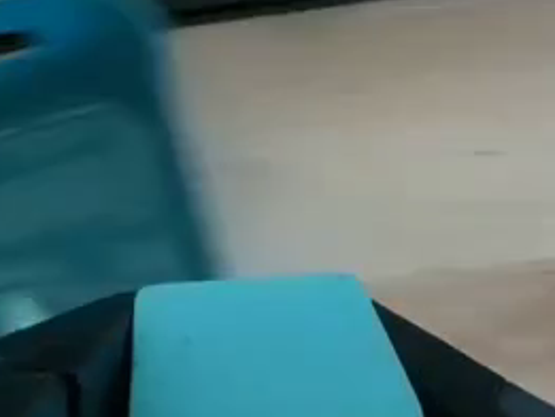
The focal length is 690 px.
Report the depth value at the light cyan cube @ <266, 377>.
It's roughly 0.081 m from the lens.
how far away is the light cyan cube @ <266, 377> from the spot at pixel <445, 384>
About 0.020 m, straight-line.
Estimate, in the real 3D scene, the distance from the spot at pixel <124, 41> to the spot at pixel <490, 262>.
Roughly 0.131 m.
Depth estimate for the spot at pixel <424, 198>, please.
Roughly 0.230 m from the viewpoint.
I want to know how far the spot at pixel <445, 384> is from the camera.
Approximately 0.078 m.
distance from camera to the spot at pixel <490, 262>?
0.226 m, roughly.
